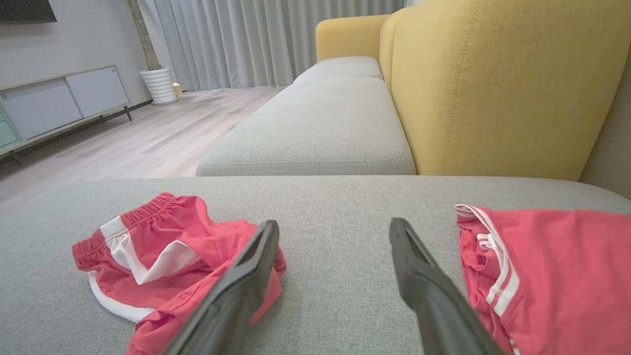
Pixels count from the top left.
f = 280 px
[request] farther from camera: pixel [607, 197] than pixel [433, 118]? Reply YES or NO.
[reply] NO
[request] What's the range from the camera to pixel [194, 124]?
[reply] 2450 mm, roughly.
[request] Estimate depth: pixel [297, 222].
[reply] 355 mm, roughly.
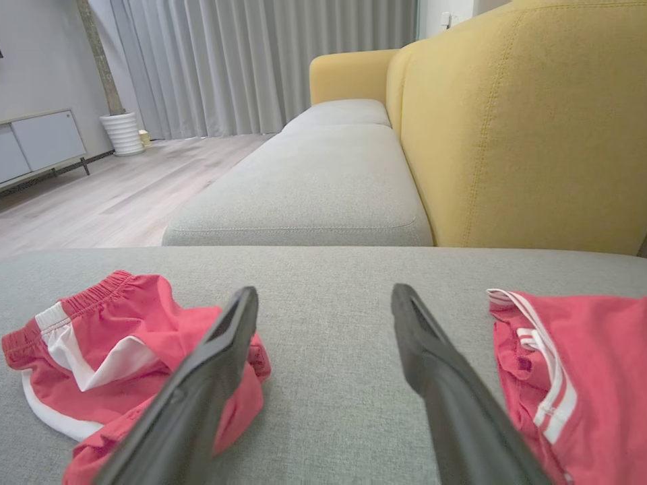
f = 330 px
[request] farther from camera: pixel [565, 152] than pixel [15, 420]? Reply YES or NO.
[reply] YES
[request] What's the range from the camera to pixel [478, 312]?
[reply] 315 mm, roughly.
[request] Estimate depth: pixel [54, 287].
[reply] 415 mm, roughly.
